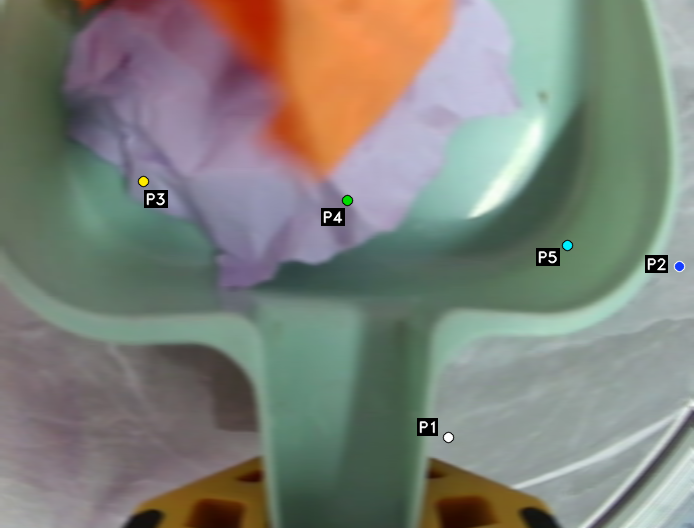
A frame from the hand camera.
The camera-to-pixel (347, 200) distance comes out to 72 mm.
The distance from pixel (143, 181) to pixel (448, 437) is 98 mm.
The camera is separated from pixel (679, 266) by 104 mm.
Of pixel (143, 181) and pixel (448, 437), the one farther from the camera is pixel (448, 437).
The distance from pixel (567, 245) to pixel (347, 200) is 51 mm.
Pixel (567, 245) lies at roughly 85 mm from the camera.
